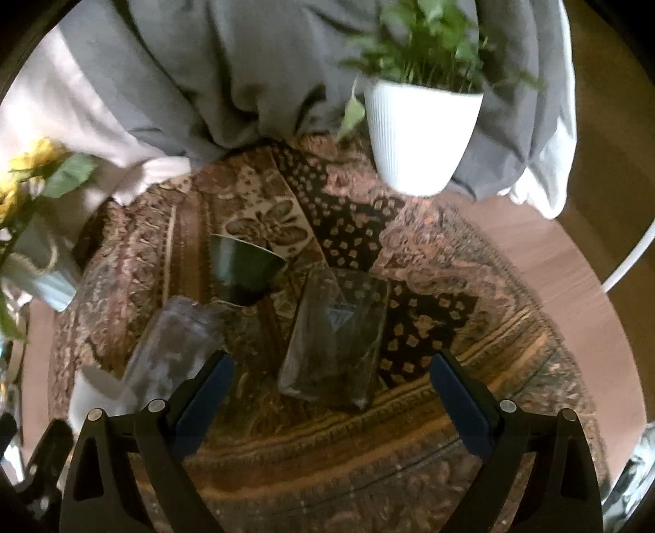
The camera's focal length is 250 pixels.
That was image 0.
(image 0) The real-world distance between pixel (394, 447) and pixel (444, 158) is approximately 303 mm.
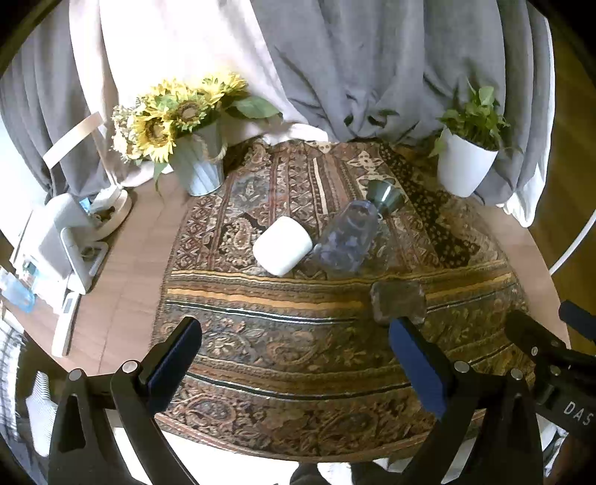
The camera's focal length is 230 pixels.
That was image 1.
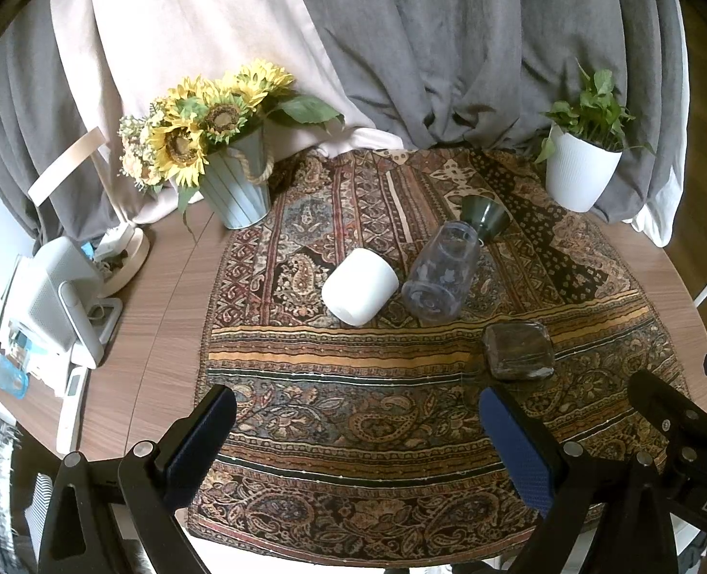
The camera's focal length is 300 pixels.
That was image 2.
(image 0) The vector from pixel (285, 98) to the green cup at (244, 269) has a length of 224 mm.
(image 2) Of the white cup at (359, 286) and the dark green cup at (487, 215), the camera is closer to the white cup.
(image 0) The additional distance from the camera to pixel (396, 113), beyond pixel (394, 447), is 54 mm.
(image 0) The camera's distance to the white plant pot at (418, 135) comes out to 226 mm.
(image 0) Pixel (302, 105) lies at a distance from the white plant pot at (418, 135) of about 168 mm.
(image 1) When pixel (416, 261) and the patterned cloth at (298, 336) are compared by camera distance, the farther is pixel (416, 261).
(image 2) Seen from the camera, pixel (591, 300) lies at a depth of 315 mm.
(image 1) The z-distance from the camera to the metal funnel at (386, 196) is 374 mm.
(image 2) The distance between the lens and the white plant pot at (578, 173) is 370 mm.
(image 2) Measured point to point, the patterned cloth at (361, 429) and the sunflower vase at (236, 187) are 386 mm apart.
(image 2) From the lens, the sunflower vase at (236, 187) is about 424 mm away.
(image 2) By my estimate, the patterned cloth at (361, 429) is 266 mm from the camera.
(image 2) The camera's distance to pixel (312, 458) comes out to 251 mm.
